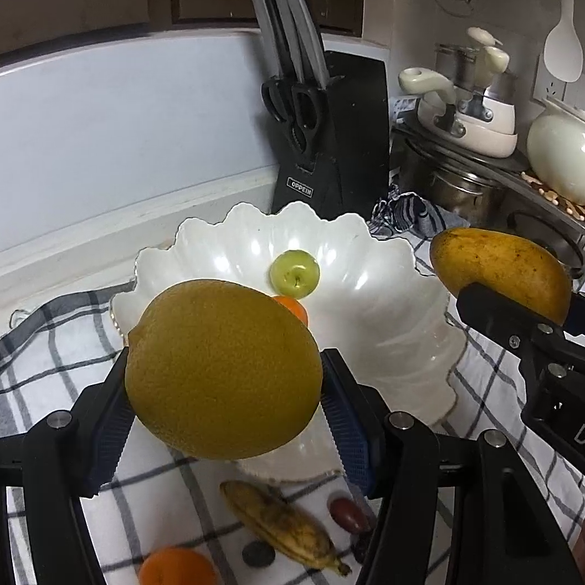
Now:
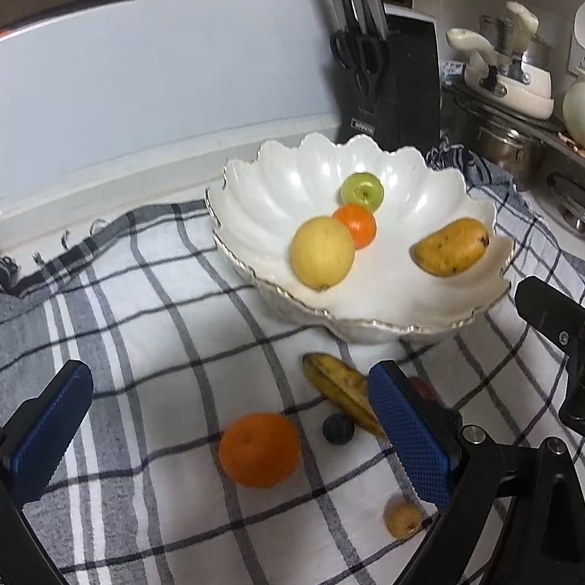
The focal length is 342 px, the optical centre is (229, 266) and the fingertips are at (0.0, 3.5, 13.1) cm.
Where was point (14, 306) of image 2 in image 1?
out of view
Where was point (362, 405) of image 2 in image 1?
[279, 539]
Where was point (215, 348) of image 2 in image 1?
[133, 469]
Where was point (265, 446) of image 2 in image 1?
out of view
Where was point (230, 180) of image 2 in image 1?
[143, 276]
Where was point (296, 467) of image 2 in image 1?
out of view
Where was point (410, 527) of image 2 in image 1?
out of view
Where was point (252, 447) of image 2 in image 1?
out of view
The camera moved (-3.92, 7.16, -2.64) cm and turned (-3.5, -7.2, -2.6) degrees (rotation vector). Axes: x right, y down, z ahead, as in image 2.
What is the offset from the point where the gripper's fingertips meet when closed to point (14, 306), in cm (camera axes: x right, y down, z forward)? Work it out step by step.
Same point in image 1: out of view, so can't triangulate
Estimated depth ≈ 28.0 cm
Right of the camera ≈ -20.7 cm
Down from the camera ≈ 3.8 cm
Offset = (right, down, depth) − fingertips = (-20.7, 3.8, 28.0) − (0.0, 3.5, 13.1) = (-20.7, 0.3, 14.9) cm
Between the fingers? no
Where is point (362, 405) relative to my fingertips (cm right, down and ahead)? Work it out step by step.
Same point in image 1: (279, 539)
Lens distortion: too large to triangulate
Estimated depth ≈ 19.0 cm
Right of the camera ≈ 8.3 cm
Down from the camera ≈ 8.7 cm
Offset = (right, down, depth) − fingertips = (8.3, 8.7, 19.0) − (0.0, 3.5, 13.1) = (8.3, 5.2, 5.9) cm
Between the fingers? no
